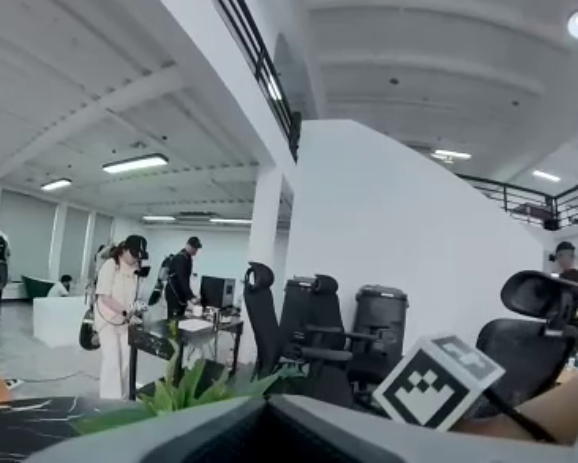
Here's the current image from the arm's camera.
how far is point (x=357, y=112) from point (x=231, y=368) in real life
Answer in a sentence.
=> Going straight from point (x=231, y=368) to point (x=357, y=112) covers 7.23 metres.
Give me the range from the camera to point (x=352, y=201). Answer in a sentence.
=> The camera's distance to point (x=352, y=201) comes out to 3.62 metres.
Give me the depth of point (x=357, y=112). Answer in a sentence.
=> In this image, the depth of point (x=357, y=112) is roughly 6.78 metres.
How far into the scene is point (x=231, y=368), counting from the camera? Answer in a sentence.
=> Point (x=231, y=368) appears at a camera distance of 1.99 metres.
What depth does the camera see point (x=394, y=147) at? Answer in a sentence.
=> In this image, the depth of point (x=394, y=147) is roughly 3.76 metres.
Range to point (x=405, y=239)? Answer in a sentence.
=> From the viewpoint of this photo, point (x=405, y=239) is 3.37 metres away.
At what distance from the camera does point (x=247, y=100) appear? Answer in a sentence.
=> The range from the camera to point (x=247, y=100) is 2.00 metres.
